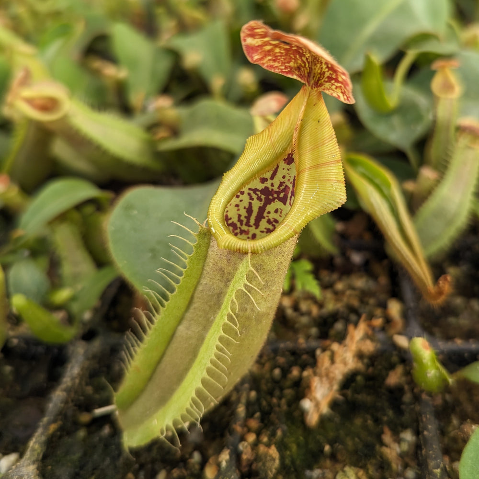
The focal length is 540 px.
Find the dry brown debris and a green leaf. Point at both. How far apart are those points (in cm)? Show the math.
Dry brown debris: at (336, 370), depth: about 10.8 cm
Green leaf: at (393, 220), depth: about 10.8 cm
Difference in the image plane: about 3.2 cm
Depth difference = 10.8 - 10.8 = 0.0 cm
Total distance = sqrt(difference in the image plane^2 + depth difference^2) = sqrt(3.2^2 + 0.0^2) = 3.2 cm
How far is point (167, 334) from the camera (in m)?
0.088
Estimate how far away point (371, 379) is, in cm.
11.0
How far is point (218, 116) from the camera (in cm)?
12.5
